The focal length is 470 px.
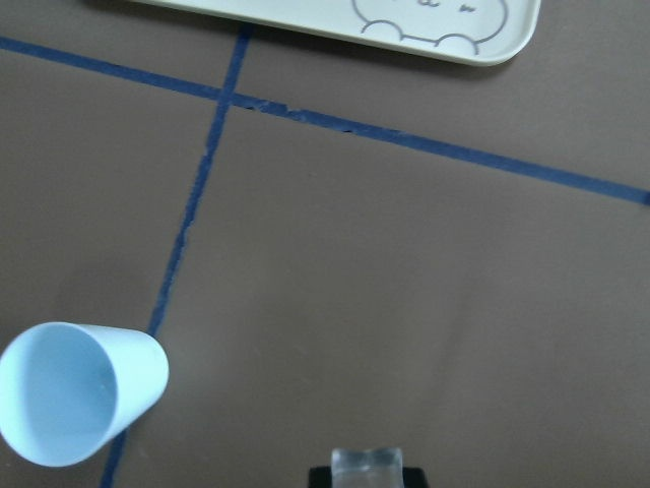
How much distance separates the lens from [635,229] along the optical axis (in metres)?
0.313

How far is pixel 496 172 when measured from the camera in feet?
1.070

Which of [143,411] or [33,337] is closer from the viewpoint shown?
[33,337]

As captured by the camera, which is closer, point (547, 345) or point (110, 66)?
point (547, 345)

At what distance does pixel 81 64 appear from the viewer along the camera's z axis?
0.369 m

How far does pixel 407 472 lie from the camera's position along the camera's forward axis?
0.157 metres

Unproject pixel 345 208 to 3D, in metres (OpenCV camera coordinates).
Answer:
(0.014, -0.024, 0.335)

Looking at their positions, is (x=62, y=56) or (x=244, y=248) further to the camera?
(x=62, y=56)

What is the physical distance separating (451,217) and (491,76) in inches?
4.12

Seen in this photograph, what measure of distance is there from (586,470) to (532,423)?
0.043 m

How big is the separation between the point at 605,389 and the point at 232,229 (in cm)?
27.4

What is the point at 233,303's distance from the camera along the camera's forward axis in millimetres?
336

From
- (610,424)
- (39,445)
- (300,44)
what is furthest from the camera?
(300,44)

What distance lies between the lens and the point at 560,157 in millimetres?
323

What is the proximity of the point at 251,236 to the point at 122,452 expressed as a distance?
17.9 cm

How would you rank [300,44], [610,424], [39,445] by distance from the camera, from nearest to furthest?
[39,445] < [610,424] < [300,44]

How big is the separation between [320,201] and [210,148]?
0.303 ft

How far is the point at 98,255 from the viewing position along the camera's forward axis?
13.83 inches

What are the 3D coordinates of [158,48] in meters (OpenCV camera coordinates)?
(-0.130, -0.150, 0.363)

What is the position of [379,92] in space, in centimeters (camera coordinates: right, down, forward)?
(3.9, -10.9, 34.1)

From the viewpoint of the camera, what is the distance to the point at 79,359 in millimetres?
321

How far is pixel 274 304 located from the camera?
1.093ft

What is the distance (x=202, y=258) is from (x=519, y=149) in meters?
0.237
